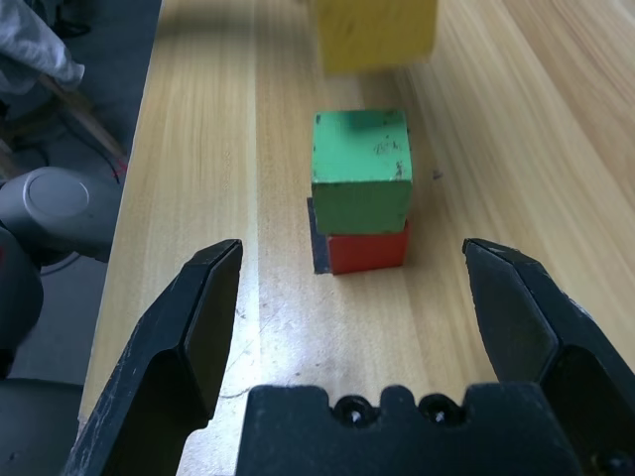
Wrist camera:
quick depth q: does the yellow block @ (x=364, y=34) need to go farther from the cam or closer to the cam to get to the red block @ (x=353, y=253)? farther
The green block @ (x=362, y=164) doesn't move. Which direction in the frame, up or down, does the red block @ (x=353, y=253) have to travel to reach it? up
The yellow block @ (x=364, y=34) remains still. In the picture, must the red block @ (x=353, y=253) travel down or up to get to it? up
